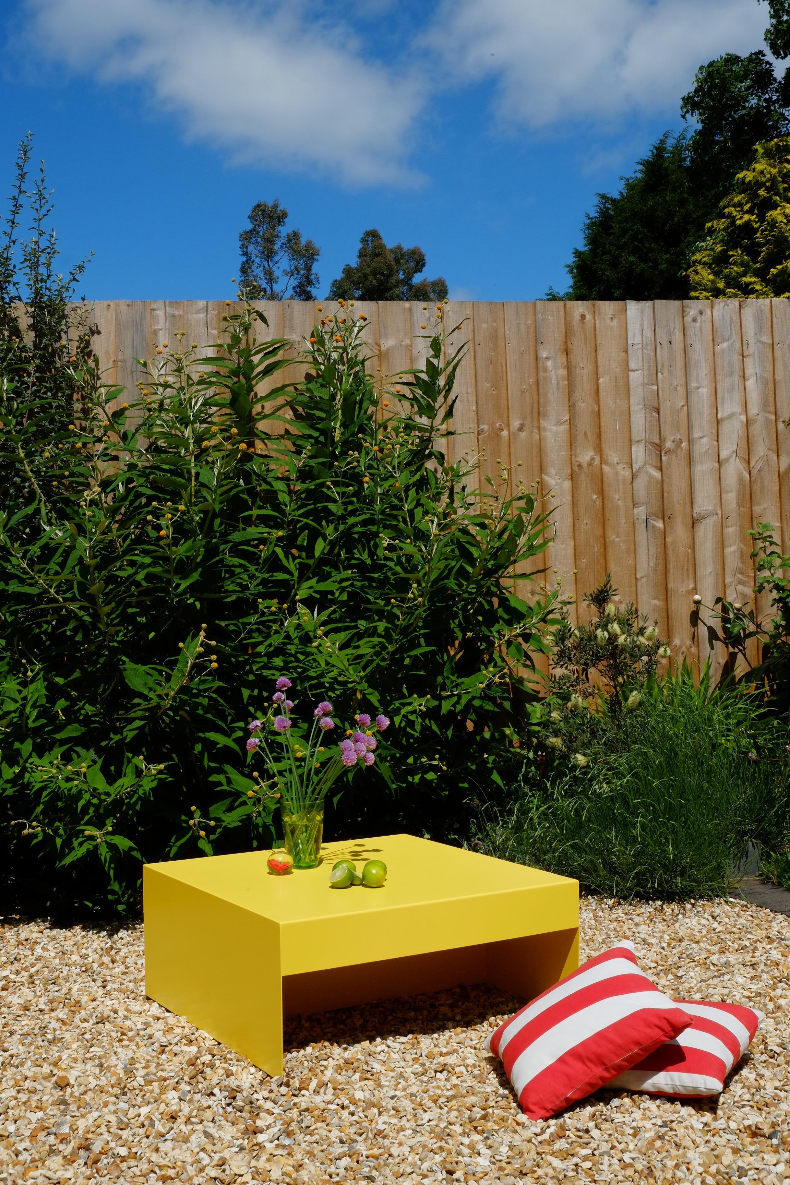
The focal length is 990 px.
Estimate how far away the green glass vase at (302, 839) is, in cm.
238.7
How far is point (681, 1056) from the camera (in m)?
1.834
